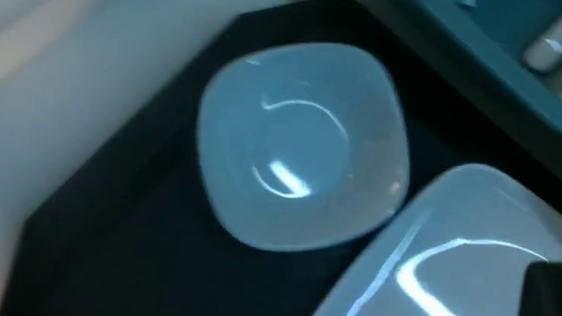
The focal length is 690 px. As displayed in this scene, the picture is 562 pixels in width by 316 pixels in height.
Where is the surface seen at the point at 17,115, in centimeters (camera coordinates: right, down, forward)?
(-15.7, -2.6, 42.6)

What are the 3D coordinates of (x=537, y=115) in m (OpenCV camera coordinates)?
(0.143, -0.023, 0.381)

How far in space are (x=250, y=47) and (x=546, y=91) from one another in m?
0.182

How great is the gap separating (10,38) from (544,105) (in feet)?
1.035

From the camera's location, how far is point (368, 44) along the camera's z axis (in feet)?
1.491

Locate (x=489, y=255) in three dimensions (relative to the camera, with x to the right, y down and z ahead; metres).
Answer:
(0.134, 0.063, 0.445)

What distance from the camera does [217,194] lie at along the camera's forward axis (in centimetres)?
42.1

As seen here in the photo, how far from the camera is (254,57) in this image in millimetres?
431

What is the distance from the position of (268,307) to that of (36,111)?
0.183 meters

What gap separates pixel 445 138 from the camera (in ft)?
1.488

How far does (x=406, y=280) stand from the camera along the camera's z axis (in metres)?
0.436

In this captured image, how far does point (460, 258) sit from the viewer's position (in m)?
0.442

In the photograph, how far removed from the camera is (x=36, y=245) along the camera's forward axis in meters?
0.407

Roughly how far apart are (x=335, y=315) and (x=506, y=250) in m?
0.120

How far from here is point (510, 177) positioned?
17.43 inches

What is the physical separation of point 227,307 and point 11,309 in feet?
0.394

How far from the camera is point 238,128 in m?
0.438

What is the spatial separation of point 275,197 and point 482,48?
15.4 cm
